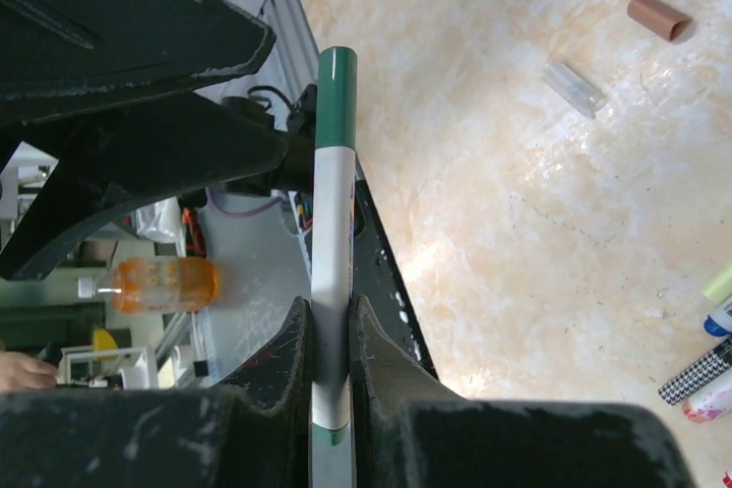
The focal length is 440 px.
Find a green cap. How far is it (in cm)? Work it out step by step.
Position in the image: (337, 61)
Edges: (335, 145), (337, 46)
Apparent size = √((337 − 335)² + (145 − 46)²) = 99 px
Actual size ≈ 3.0 cm
Depth = focal length × actual size ÷ apparent size = 440 × 3.0 ÷ 99 = 13.3 cm
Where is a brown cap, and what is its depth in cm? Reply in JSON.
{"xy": [654, 22], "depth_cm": 23.3}
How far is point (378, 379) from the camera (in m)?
0.081
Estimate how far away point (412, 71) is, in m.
0.390
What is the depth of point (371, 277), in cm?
42.7
